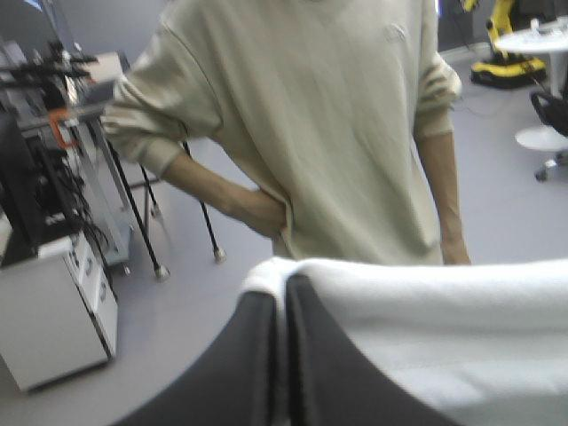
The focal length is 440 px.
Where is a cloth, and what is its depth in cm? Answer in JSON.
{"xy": [316, 93], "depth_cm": 69.0}
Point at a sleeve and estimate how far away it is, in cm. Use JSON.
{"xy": [164, 104], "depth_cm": 69.9}
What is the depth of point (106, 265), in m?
2.955
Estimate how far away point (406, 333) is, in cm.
13.9
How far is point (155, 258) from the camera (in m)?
3.014
